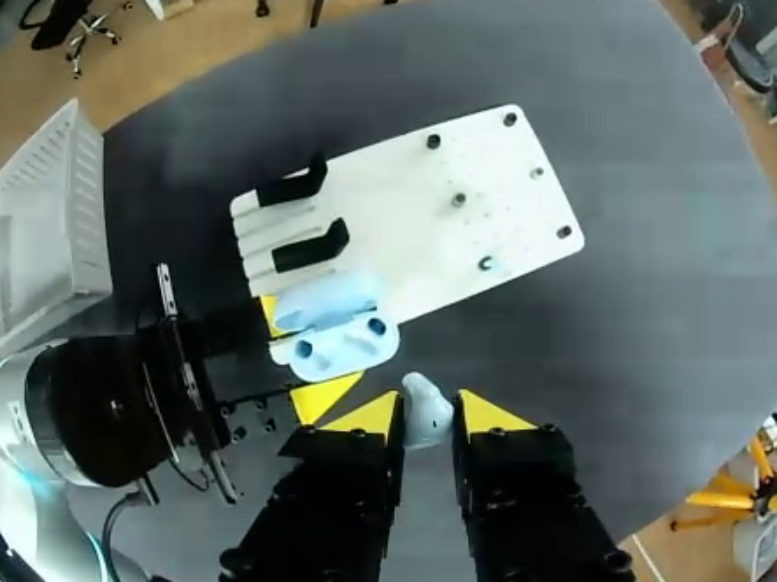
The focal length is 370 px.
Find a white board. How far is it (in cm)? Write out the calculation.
Position in the image: (420, 239)
Endpoints: (372, 148), (435, 310)
Span in pixels = √((435 - 372)² + (310 - 148)²) = 174 px
Actual span ≈ 15.7 cm
Depth = focal length · actual span / span in pixels = 370 · 15.7 / 174 = 33.4 cm
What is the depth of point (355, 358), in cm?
15.2
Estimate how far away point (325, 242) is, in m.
0.286
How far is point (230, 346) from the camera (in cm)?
15.6
